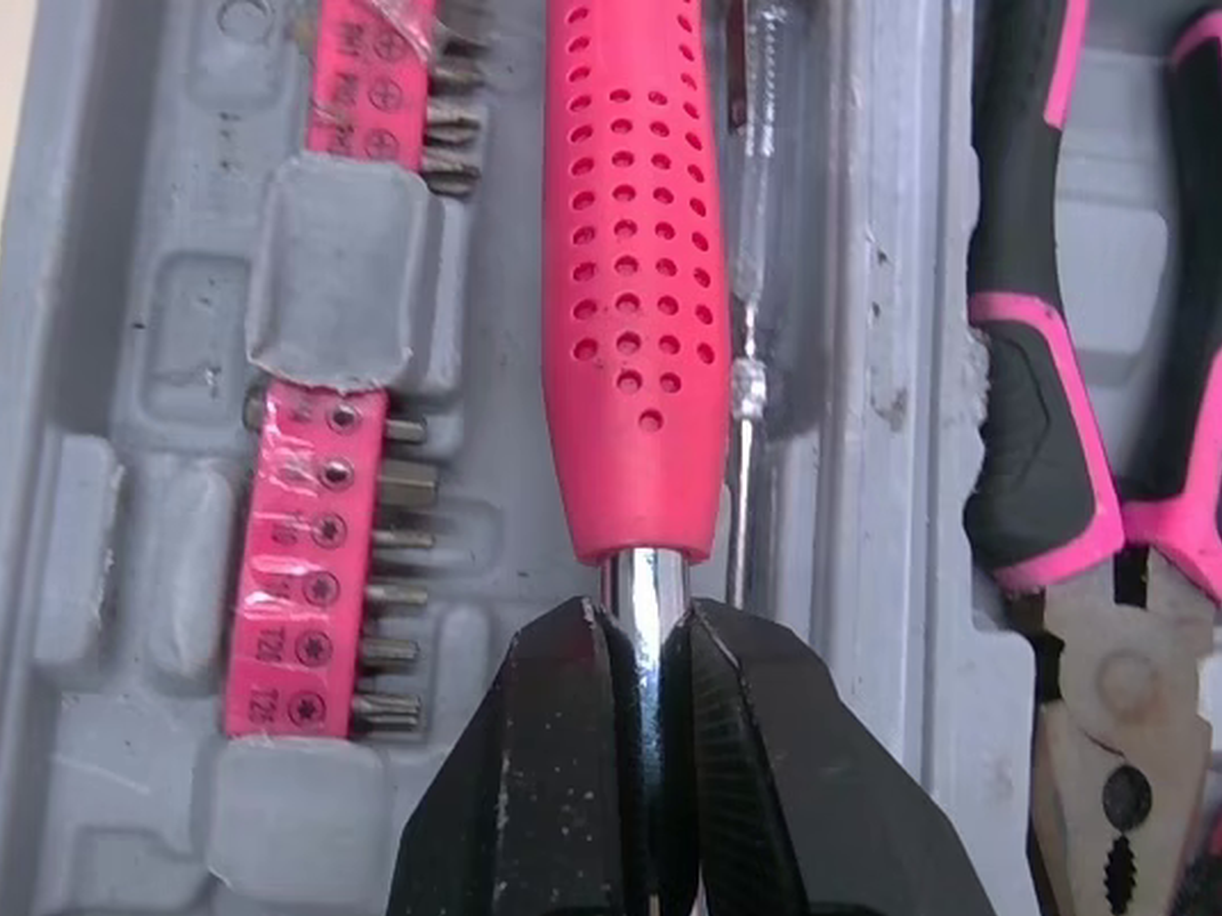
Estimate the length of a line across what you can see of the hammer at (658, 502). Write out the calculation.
Physical span ≈ 1.7 cm
Endpoints: (565, 502), (718, 502)
Span in pixels = 718 - 565 = 153 px
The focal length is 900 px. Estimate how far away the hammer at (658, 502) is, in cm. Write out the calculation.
Distance = focal length * physical span / span in pixels = 900 * 1.7 / 153 = 10.0 cm
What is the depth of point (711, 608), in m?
0.093
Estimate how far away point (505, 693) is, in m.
0.075
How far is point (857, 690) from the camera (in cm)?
12.2
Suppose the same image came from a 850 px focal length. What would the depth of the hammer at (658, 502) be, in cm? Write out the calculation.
Distance = focal length * physical span / span in pixels = 850 * 1.7 / 153 = 9.4 cm
